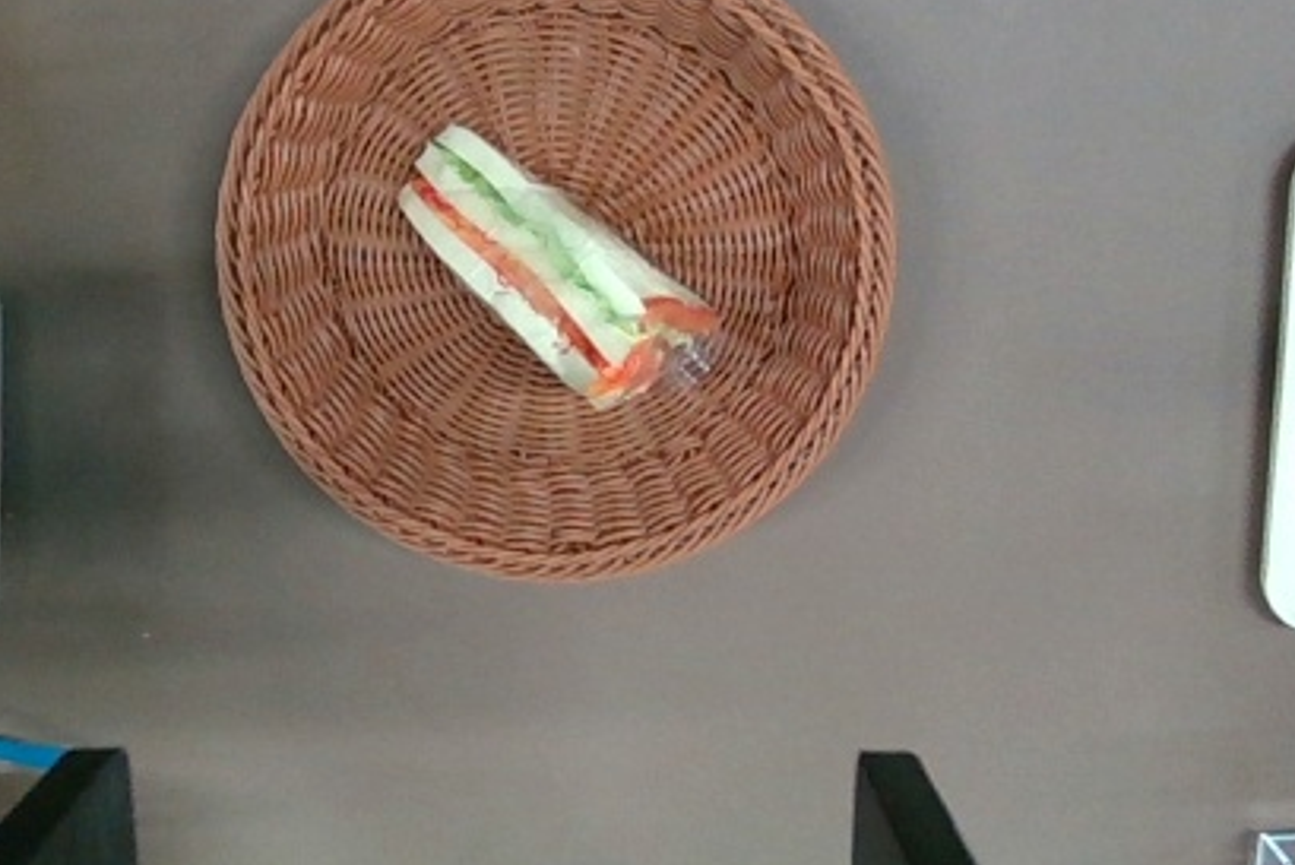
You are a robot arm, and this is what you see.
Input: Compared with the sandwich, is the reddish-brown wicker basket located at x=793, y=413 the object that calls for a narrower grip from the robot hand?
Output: no
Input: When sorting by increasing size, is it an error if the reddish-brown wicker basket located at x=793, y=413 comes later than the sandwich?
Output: no
